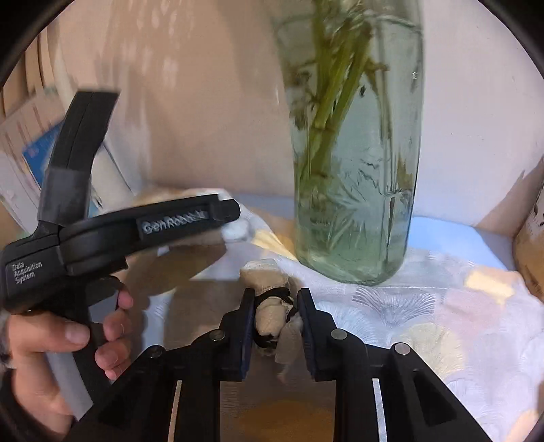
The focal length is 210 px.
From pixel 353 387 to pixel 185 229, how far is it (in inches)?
3.80

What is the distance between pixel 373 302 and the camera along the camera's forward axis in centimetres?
12.3

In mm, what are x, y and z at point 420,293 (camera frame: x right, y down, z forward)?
(103, 37, 119)

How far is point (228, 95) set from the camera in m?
0.151

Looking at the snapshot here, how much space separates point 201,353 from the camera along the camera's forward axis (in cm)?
6.5

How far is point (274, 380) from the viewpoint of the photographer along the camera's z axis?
0.327 ft

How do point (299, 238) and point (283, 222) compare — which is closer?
point (299, 238)

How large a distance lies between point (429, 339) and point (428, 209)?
0.123 metres

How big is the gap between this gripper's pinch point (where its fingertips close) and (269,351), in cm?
3.6

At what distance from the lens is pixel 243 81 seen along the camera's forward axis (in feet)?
0.451

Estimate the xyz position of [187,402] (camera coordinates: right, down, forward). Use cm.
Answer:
(-2.5, 4.7, 4.3)

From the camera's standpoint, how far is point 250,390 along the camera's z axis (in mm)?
97

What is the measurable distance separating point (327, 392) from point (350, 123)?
5.70 inches

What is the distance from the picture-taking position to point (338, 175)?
115 millimetres

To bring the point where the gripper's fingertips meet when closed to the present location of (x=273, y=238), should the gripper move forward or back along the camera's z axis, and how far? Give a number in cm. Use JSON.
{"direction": "forward", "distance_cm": 5.1}

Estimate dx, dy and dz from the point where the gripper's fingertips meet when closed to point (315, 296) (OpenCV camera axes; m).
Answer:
(0.025, 0.000, 0.003)

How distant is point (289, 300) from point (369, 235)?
0.225ft

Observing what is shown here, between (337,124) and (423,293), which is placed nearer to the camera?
(337,124)

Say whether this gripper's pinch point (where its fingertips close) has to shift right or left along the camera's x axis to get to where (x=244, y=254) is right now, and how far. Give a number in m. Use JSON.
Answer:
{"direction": "left", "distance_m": 0.025}

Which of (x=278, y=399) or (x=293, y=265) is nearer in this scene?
(x=278, y=399)

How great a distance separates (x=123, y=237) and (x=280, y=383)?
10.8cm

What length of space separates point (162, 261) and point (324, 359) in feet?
0.536

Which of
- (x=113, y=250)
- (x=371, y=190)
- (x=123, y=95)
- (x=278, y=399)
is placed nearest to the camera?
(x=113, y=250)

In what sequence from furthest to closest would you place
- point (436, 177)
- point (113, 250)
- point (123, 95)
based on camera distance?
1. point (123, 95)
2. point (436, 177)
3. point (113, 250)

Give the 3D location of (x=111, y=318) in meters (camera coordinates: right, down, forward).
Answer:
(-0.092, 0.043, 0.086)

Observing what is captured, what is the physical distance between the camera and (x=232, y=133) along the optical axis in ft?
0.591

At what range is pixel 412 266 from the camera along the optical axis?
13.8 cm
